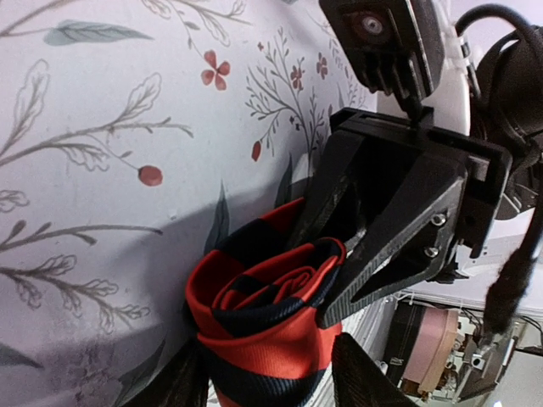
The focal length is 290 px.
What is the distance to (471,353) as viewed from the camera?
717 mm

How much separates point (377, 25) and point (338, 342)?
0.348 feet

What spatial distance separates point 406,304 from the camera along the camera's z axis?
763 mm

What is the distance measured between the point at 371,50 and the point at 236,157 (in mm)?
64

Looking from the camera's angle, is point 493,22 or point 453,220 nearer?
point 453,220

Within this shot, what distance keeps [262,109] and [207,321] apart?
8.2 centimetres

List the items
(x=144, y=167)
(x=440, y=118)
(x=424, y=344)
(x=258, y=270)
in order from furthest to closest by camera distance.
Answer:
1. (x=424, y=344)
2. (x=440, y=118)
3. (x=258, y=270)
4. (x=144, y=167)

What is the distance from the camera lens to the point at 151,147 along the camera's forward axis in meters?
0.073

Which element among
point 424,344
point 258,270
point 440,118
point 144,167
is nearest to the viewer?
point 144,167

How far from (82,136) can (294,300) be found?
0.069 metres

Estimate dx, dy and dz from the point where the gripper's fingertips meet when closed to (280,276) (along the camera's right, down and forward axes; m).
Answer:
(0.004, -0.025, 0.006)

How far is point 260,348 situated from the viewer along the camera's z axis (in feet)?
0.238

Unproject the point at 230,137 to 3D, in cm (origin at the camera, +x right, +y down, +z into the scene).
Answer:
(-1.4, -2.2, 9.9)

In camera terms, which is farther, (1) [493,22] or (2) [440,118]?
(1) [493,22]

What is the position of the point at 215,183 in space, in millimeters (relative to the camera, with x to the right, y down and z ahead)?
(-18, -5, 95)

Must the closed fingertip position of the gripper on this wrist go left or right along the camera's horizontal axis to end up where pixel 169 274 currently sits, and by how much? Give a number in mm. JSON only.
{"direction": "left", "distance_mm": 30}

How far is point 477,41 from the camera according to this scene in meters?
0.476

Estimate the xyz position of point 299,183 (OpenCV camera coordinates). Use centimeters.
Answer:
(1.5, -0.8, 14.7)

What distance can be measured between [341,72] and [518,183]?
0.163m

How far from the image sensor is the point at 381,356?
28.47 inches

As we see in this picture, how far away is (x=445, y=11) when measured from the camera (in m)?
0.074

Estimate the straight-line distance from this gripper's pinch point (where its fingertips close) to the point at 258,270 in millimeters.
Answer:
28

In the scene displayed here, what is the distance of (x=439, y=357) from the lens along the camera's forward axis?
2.313ft

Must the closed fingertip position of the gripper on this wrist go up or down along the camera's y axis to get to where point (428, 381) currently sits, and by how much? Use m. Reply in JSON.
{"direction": "down", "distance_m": 0.585}

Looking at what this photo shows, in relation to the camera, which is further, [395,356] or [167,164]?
[395,356]

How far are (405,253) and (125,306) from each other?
122 millimetres

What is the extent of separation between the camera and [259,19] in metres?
0.104
